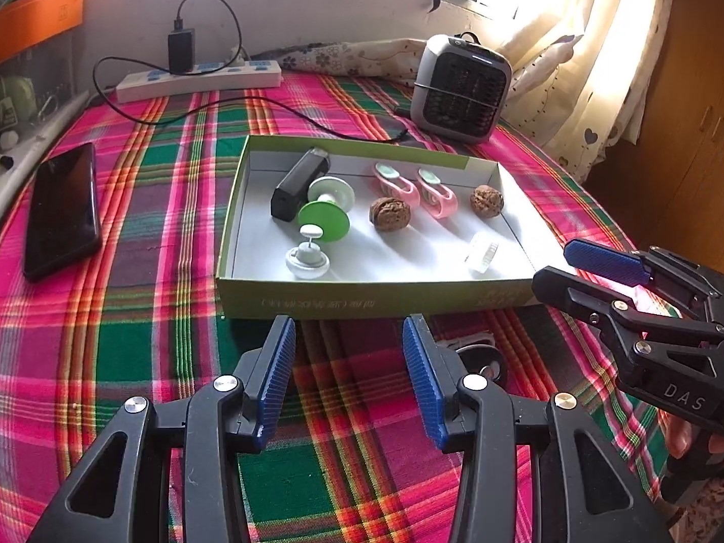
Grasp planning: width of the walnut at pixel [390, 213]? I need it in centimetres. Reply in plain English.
From the image, the width of the walnut at pixel [390, 213] is estimated at 3.0 cm.
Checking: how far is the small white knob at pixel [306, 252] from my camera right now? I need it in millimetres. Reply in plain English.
The small white knob at pixel [306, 252] lies at roughly 176 mm from the camera.
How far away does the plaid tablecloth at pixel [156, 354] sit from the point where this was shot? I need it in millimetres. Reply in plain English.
From where the picture was taken, the plaid tablecloth at pixel [156, 354] is about 137 mm away.
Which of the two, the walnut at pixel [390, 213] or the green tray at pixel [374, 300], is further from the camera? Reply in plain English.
Between the walnut at pixel [390, 213] and the green tray at pixel [374, 300], the greater distance from the camera belongs to the walnut.
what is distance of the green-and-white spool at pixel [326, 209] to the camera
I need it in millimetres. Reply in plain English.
The green-and-white spool at pixel [326, 209] appears at a camera distance of 192 mm.
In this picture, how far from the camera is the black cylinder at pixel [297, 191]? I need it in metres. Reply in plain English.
The camera sees the black cylinder at pixel [297, 191] at a depth of 0.204 m.
